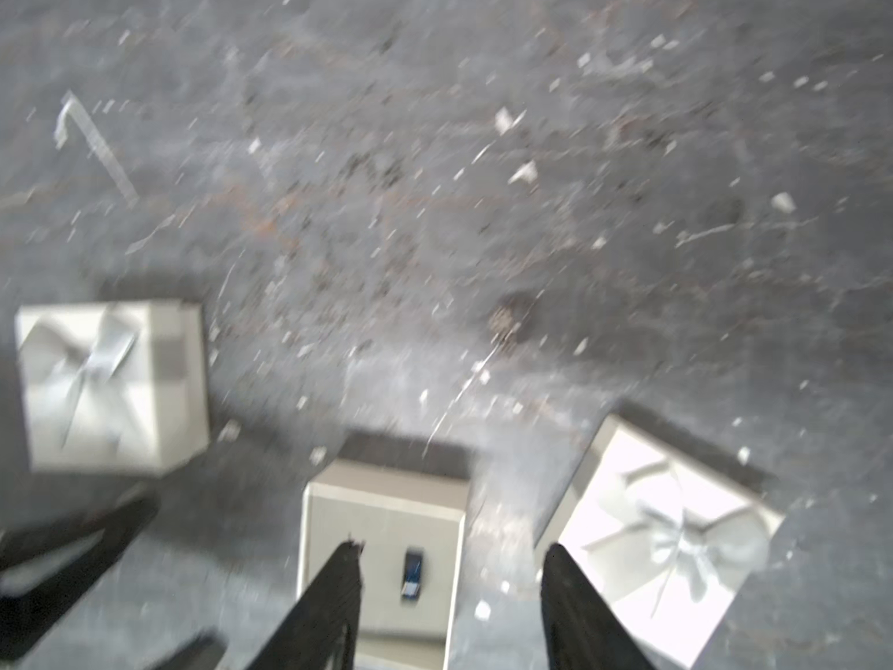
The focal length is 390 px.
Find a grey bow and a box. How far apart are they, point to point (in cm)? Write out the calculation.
Grey bow: pixel (717, 552), depth: about 16.0 cm
Box: pixel (112, 362), depth: about 17.8 cm
Gap across the image: about 27.5 cm
Depth gap = 17.8 - 16.0 = 1.8 cm
Total distance = sqrt(gap across the image^2 + depth gap^2) = sqrt(27.5^2 + 1.8^2) = 27.6 cm
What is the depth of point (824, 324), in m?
0.169
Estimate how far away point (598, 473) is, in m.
0.166
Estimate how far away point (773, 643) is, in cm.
17.9
